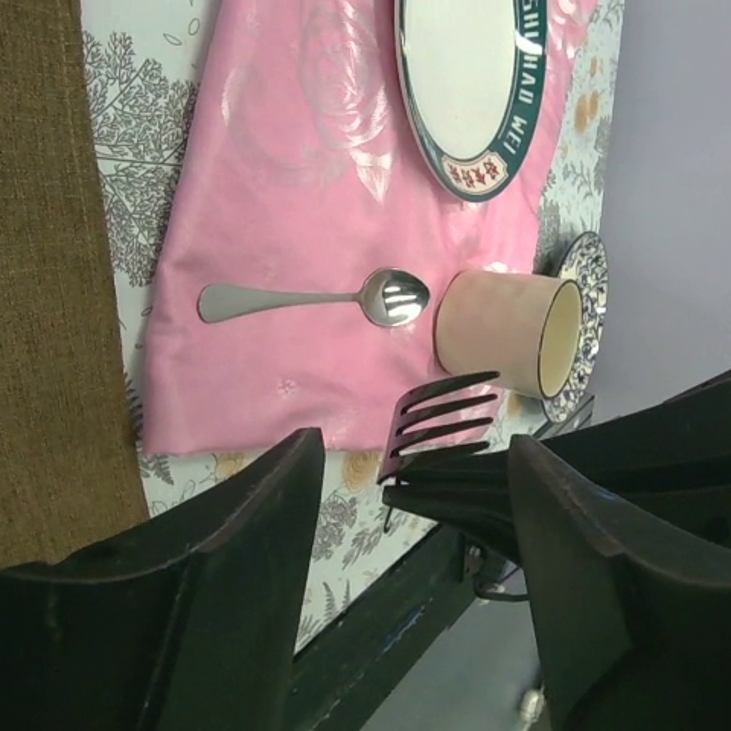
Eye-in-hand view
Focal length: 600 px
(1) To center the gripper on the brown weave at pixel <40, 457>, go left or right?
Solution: Left
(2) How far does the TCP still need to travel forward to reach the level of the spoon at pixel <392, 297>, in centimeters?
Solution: ~18.7 cm
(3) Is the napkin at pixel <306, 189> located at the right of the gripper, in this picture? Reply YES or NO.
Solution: NO
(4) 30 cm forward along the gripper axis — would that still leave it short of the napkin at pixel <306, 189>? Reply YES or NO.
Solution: NO
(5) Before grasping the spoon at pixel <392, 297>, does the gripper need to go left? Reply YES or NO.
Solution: YES
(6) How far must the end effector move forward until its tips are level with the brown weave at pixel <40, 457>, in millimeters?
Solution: ~31 mm
